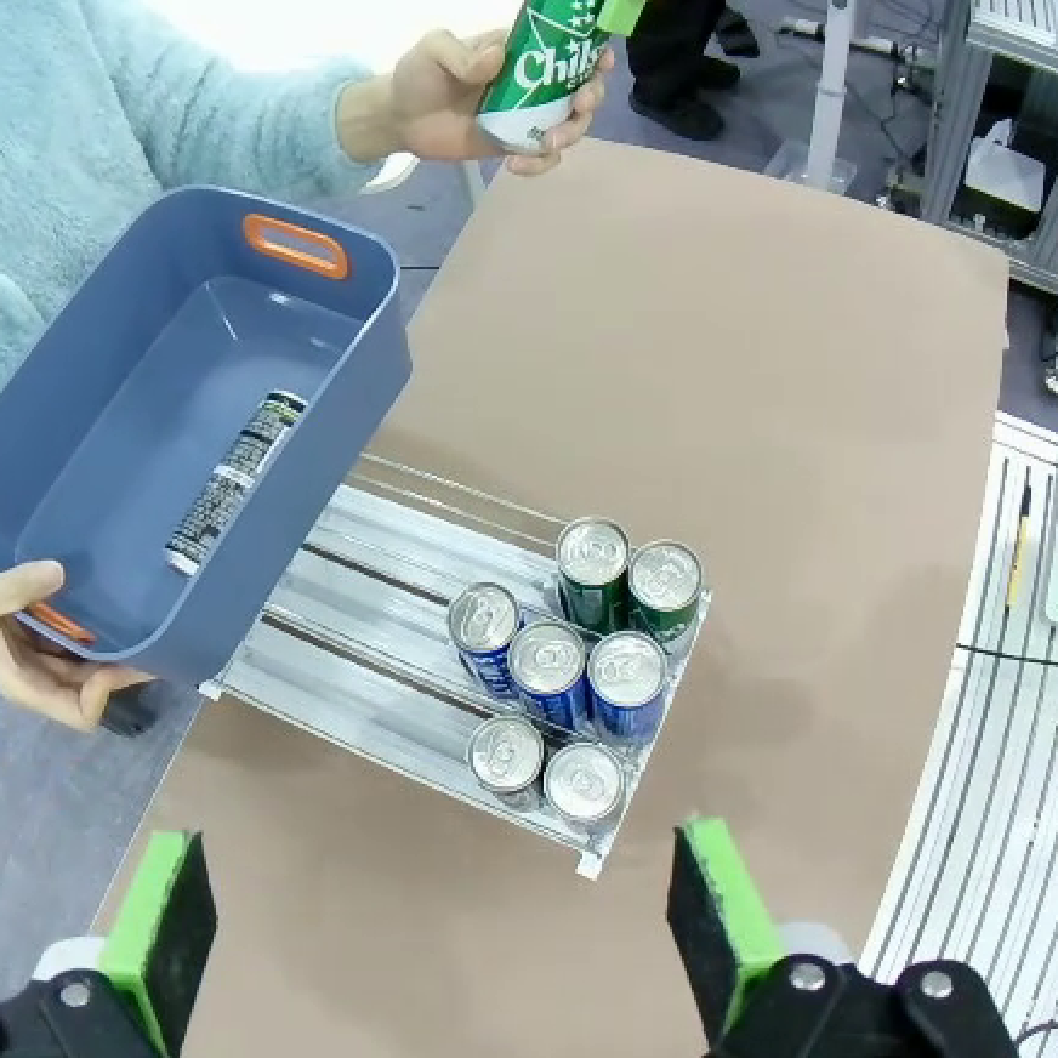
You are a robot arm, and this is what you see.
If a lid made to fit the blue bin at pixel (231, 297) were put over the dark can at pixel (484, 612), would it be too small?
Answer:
no
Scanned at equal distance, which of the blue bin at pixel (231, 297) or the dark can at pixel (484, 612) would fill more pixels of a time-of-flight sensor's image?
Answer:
the blue bin
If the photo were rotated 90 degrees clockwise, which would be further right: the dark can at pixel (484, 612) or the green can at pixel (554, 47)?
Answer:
the green can
